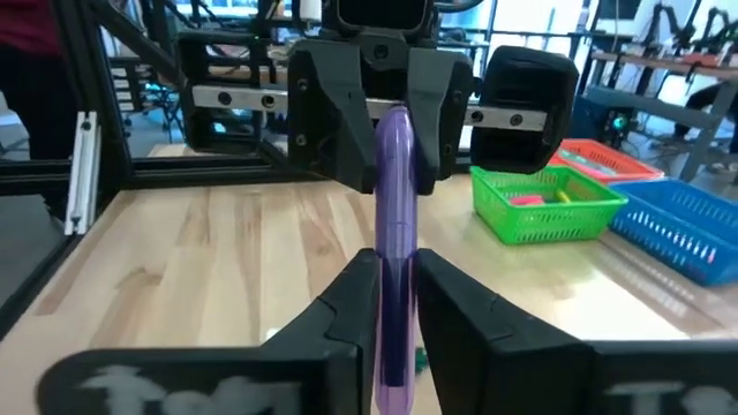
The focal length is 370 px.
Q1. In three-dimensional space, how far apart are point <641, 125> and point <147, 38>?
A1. Roughly 157.0in

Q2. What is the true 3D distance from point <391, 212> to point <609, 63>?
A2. Roughly 160.8in

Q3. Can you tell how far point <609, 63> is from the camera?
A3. Roughly 131.1in

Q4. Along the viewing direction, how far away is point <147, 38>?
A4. Roughly 17.0in

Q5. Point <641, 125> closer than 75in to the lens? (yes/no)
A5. No

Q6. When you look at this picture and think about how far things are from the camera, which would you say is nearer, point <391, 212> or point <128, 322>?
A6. Point <391, 212>

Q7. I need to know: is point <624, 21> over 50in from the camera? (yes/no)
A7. Yes

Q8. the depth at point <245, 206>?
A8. Roughly 18.8in

